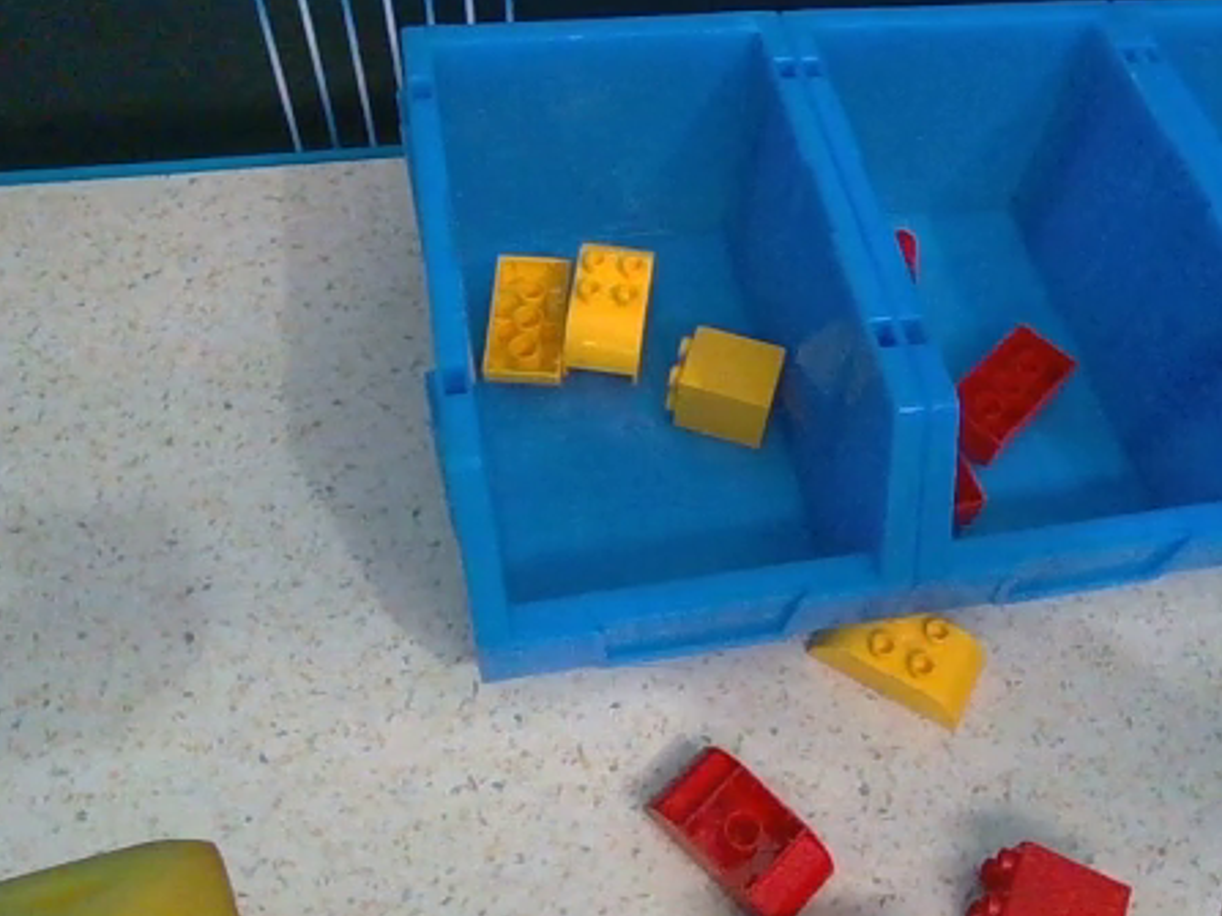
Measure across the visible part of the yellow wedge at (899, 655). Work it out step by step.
Physical size ≈ 3.2 cm
Edges: (880, 691), (920, 616)
Size in pixels = √((920 - 880)² + (691 - 616)²) = 85 px
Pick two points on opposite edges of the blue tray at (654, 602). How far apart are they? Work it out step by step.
Physical size ≈ 25.2 cm
Edges: (978, 6), (1031, 597)
Size in pixels = √((1031 - 978)² + (597 - 6)²) = 593 px
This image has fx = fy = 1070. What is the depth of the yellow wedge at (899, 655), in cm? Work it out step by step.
Distance = focal length · physical size / size in pixels = 1070 · 3.2 / 85 = 40.3 cm
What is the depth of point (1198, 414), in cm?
42.8
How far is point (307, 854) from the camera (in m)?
0.361
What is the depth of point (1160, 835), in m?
0.396
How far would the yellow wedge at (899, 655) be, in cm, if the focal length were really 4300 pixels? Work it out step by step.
Distance = focal length · physical size / size in pixels = 4300 · 3.2 / 85 = 161.9 cm
